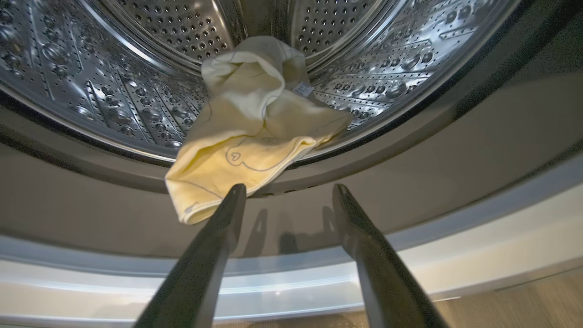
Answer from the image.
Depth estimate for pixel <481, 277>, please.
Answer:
I'd estimate 14.9 cm.
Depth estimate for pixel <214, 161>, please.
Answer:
I'd estimate 13.7 cm.
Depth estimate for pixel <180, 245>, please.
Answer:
I'd estimate 13.1 cm.
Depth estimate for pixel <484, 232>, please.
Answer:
I'd estimate 12.5 cm.
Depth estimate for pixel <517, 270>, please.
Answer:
I'd estimate 13.7 cm.
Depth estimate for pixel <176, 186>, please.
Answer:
I'd estimate 12.7 cm.
